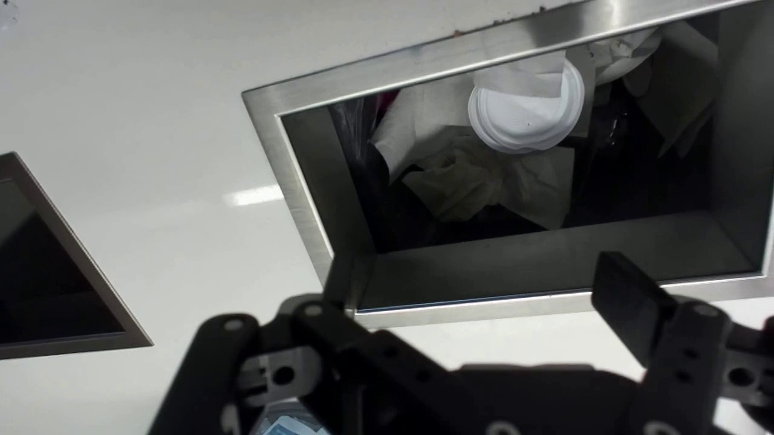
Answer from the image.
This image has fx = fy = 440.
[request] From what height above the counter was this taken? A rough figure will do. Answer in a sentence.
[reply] The camera is 0.24 m above the counter.
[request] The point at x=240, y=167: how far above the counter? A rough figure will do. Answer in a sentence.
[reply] Relative to the counter, the height of the point at x=240, y=167 is 0.00 m.
